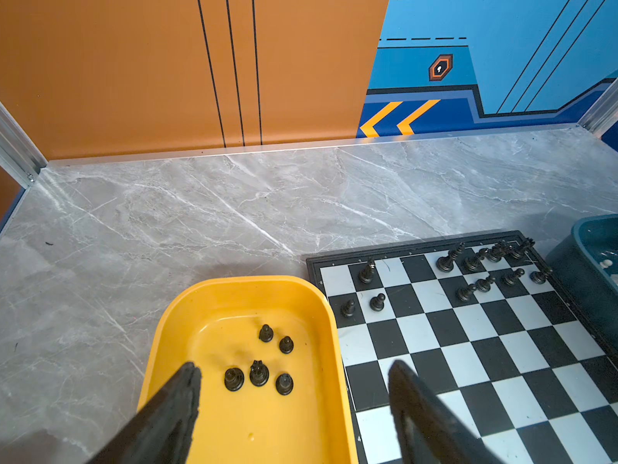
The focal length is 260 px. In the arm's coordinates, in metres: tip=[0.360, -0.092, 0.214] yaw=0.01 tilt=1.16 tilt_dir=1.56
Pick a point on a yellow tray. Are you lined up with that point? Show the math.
Yellow tray: pixel (253, 424)
Where the gripper would land if lowered straight down: (280, 427)
Gap right in the image ≈ -0.025 m
Gap up in the image ≈ 0.002 m
Image right, in the arm's axes = (cos(yaw), sin(yaw)) = (cos(0.01), sin(0.01)) = (1.000, 0.010)
Image up, in the arm's axes = (-sin(yaw), cos(yaw)) = (-0.010, 1.000)
Move = gap right * image right + gap up * image up = -0.025 * (1.000, 0.010) + 0.002 * (-0.010, 1.000) = (-0.025, 0.002) m
Target = tip + move = (0.360, -0.092) + (-0.025, 0.002) = (0.335, -0.090) m
Length of the move = sqrt((-0.025)^2 + 0.002^2) = 0.025 m
Lined up (within 0.02 m)? 0.025 >= 0.02, so no
